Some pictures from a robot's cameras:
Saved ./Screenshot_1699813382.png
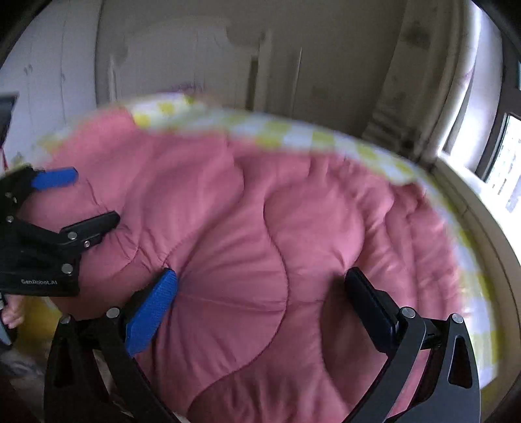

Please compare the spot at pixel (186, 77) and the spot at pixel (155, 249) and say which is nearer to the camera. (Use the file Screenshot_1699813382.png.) The spot at pixel (155, 249)
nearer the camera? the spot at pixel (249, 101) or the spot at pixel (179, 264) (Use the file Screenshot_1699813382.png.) The spot at pixel (179, 264)
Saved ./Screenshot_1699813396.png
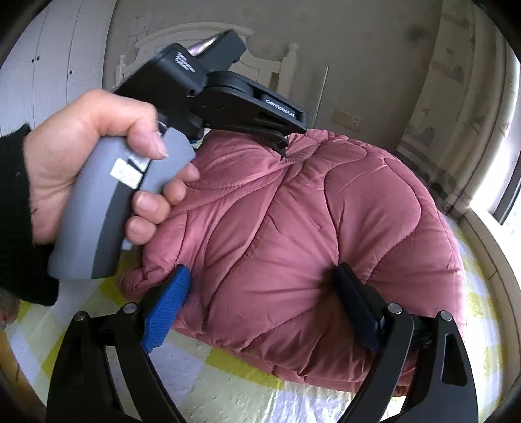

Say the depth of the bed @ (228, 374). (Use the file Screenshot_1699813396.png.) 8.9 cm
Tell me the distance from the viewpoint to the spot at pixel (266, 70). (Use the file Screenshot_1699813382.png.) 97.2 cm
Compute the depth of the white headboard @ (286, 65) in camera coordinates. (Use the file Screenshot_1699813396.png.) 92.0 cm
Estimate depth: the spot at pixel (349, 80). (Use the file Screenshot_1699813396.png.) 85.3 cm
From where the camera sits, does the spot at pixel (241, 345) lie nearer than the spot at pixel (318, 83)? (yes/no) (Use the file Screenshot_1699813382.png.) Yes
